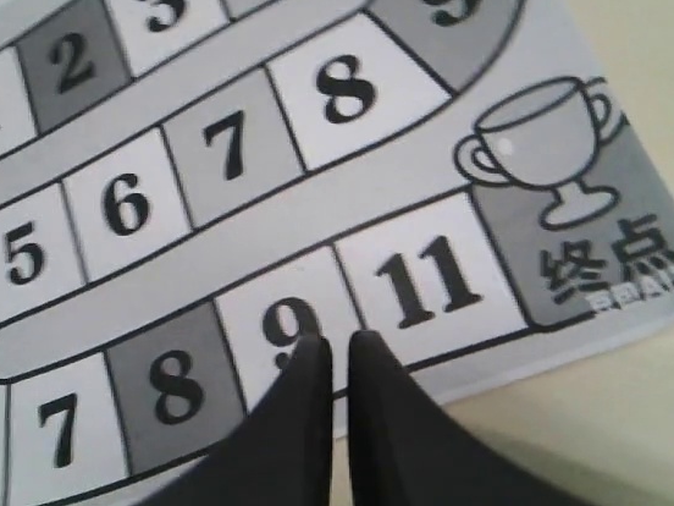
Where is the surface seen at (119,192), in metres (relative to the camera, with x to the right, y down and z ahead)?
(-0.081, -0.023, 0.222)

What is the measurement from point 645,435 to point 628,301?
0.115ft

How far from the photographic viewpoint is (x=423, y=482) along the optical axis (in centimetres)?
6.6

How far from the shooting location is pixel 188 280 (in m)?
0.208

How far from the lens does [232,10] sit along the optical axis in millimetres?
219

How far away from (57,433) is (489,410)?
5.84 inches

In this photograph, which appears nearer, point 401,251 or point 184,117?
point 401,251

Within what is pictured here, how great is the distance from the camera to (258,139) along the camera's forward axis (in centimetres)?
20.8

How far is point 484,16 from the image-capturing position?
0.629 ft

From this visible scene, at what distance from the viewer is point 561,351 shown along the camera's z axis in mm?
171

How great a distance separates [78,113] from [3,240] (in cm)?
5.8

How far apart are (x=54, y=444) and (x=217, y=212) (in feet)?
0.330

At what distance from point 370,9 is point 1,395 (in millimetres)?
193

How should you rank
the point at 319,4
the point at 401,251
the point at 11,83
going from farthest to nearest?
the point at 11,83 → the point at 319,4 → the point at 401,251

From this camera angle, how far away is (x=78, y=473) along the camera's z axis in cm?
20.8

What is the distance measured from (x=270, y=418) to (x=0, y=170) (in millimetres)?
209

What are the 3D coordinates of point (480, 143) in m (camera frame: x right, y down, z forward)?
(0.044, -0.034, 0.186)

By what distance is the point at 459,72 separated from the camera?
19.1 centimetres

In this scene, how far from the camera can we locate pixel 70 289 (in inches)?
8.71

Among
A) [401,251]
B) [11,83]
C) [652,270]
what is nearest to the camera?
[652,270]

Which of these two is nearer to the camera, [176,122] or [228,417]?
[228,417]

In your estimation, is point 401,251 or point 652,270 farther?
point 401,251

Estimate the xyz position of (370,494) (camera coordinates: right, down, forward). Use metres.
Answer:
(0.005, 0.033, 0.084)
